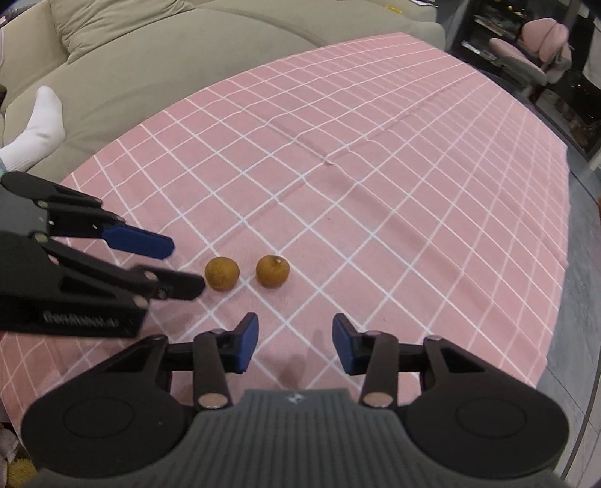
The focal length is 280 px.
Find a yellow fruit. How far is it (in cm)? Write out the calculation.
Position in the image: (222, 271)
Opposite edges: (204, 274), (239, 274)
Apparent span = 239 - 204 = 35 px
True span ~ 2.7 cm
Distance from the camera = focal length * true span / apparent span = 280 * 2.7 / 35 = 21.6 cm
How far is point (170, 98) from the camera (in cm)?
36.1
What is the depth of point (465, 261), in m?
0.26
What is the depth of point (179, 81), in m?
0.38
